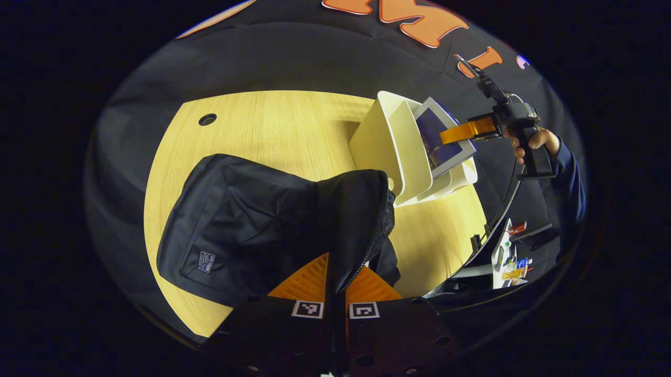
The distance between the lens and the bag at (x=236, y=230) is 9.3 inches.
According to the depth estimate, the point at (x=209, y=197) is 8.7 inches from the camera.
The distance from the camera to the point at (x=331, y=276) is 3.8 inches.
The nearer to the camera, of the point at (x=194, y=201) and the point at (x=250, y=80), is the point at (x=194, y=201).
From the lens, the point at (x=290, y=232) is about 10.3 inches away.
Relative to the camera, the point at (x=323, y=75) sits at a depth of 16.0 inches.
